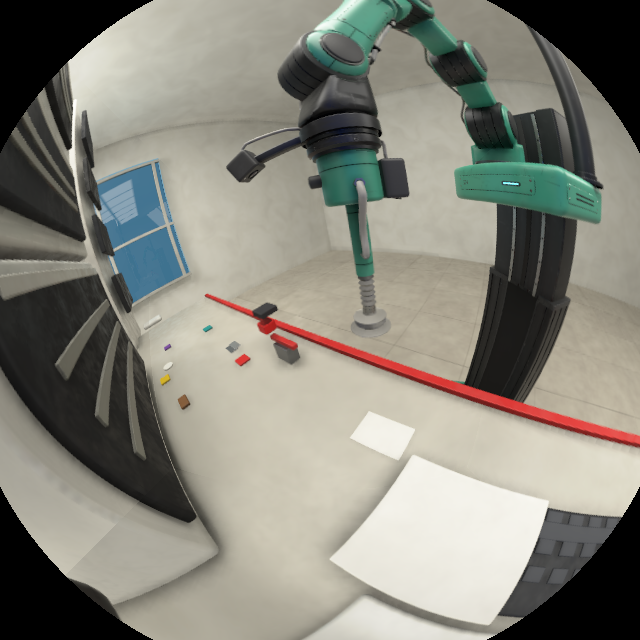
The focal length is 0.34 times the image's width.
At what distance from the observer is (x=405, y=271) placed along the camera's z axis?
301.1 cm

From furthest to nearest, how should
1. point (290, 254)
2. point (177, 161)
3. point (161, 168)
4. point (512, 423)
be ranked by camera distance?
1. point (290, 254)
2. point (177, 161)
3. point (161, 168)
4. point (512, 423)

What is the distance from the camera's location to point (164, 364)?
26.86 inches

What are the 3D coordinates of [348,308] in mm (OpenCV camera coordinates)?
(314, -127, 2378)

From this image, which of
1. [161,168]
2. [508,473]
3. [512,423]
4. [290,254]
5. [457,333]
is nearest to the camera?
[508,473]

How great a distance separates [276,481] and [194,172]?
12.307ft

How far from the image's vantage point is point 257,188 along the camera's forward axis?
10.675ft

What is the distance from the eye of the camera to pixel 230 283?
338.8 centimetres

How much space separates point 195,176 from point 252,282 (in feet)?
6.89

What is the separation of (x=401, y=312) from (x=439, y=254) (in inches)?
82.66

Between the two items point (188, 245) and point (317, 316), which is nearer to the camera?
point (317, 316)

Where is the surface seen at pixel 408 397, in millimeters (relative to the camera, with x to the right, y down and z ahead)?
(180, 158, 399)

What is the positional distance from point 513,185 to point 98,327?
0.84 metres

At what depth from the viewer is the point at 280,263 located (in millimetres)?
4047

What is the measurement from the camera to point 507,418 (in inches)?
10.88

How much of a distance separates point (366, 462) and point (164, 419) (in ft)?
1.71

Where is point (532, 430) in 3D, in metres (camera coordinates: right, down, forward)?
(0.400, 0.208, 0.229)

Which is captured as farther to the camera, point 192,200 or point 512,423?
point 192,200

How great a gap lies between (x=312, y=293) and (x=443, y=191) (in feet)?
8.93

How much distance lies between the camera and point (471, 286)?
7.392ft

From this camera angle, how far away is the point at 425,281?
260.1 cm

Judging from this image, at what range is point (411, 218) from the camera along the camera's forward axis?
10.987 ft
